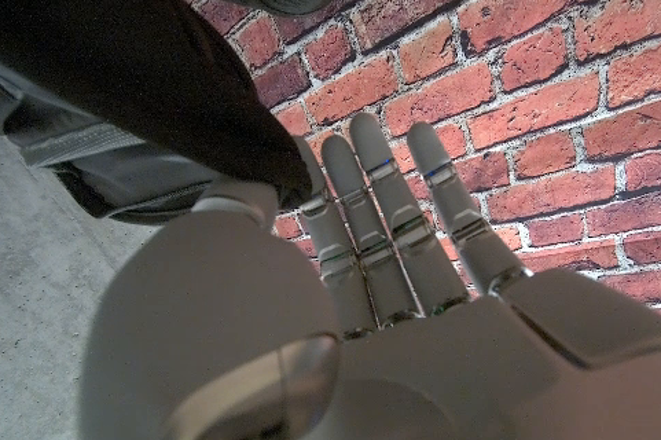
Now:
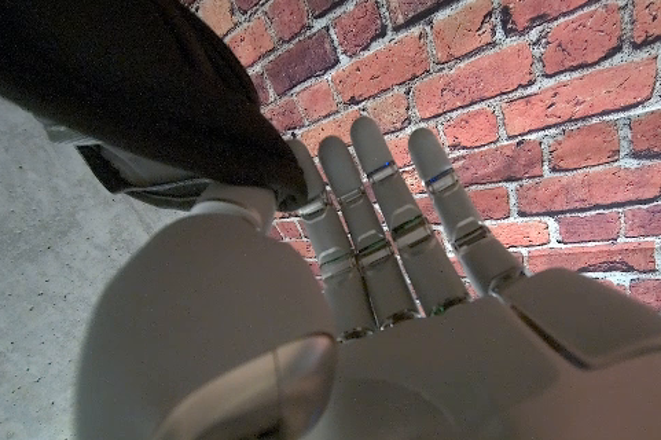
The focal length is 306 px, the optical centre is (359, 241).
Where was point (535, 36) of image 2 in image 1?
[492, 57]
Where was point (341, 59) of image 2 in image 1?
[313, 83]
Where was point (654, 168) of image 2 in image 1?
[607, 171]
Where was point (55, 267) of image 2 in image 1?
[5, 310]
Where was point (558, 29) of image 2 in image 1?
[512, 50]
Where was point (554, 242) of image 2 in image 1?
[525, 247]
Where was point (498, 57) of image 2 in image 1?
[460, 76]
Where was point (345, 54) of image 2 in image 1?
[317, 77]
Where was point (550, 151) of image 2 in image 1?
[514, 161]
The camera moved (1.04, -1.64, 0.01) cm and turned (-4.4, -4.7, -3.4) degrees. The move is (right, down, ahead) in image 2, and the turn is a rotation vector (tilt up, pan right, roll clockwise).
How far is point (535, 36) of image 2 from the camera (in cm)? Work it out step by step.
Same point in image 1: (492, 57)
Lens distortion: small, but non-square pixels can throw off triangulation
Depth by eye ≈ 42.3 cm
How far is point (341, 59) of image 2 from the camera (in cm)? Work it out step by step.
Same point in image 1: (313, 83)
Lens distortion: small, but non-square pixels can throw off triangulation
Depth by eye ≈ 56.2 cm
